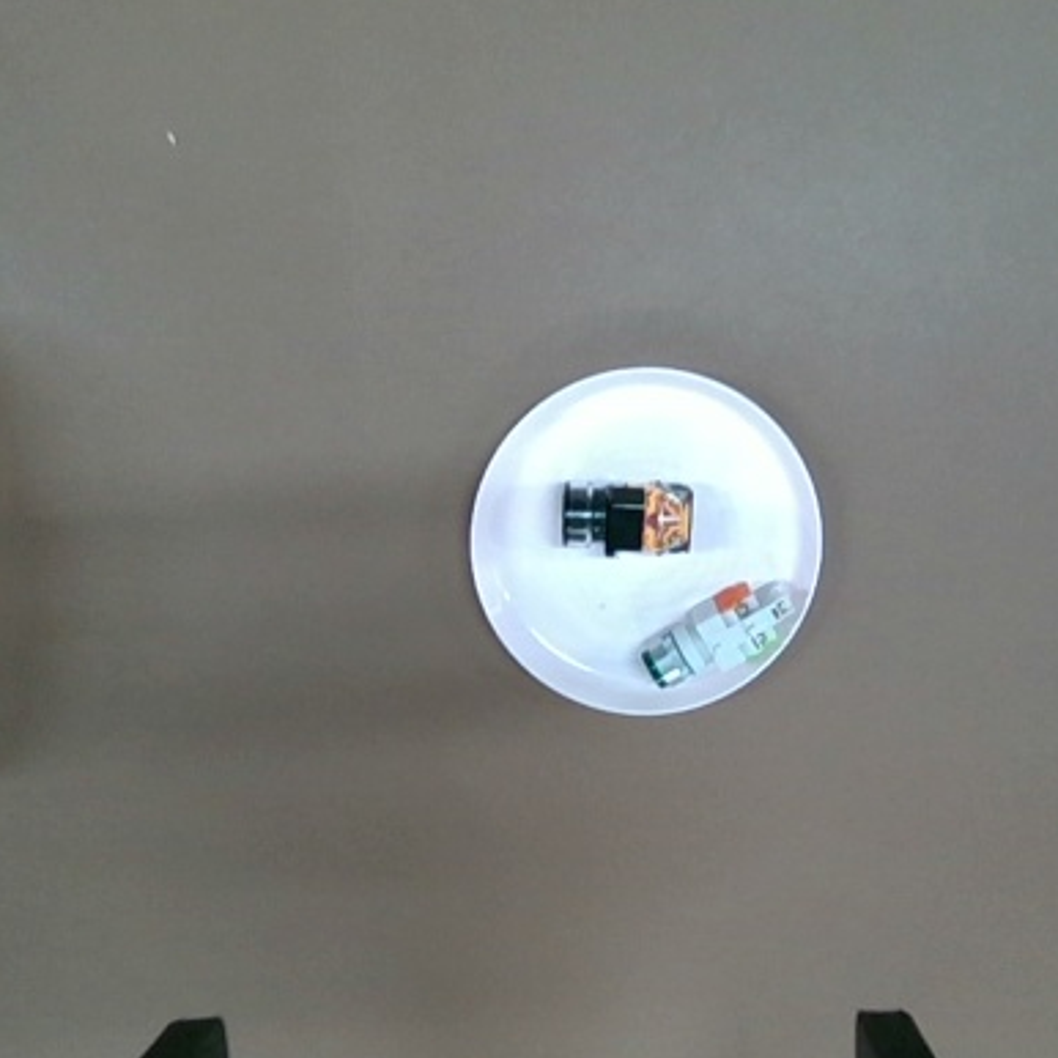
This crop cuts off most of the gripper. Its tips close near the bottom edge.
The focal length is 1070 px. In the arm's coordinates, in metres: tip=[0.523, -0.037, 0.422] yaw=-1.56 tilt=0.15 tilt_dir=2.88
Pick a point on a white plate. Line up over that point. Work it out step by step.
White plate: pixel (593, 612)
Spot straight below the gripper: (615, 555)
Offset right in the image: about -0.012 m
Offset up in the image: about -0.031 m
Image right, in the arm's axes = (cos(yaw), sin(yaw)) = (cos(-1.56), sin(-1.56)) = (0.011, -1.000)
Image up, in the arm's axes = (-sin(yaw), cos(yaw)) = (1.000, 0.011)
Move = offset right * image right + offset up * image up = -0.012 * (0.011, -1.000) + (-0.031) * (1.000, 0.011) = (-0.031, 0.012) m
New position = tip + move = (0.523, -0.037) + (-0.031, 0.012) = (0.492, -0.025) m
Length of the move = sqrt((-0.031)^2 + 0.012^2) = 0.033 m
Lined up before moving (within 0.02 m)? 0.033 >= 0.02, so no
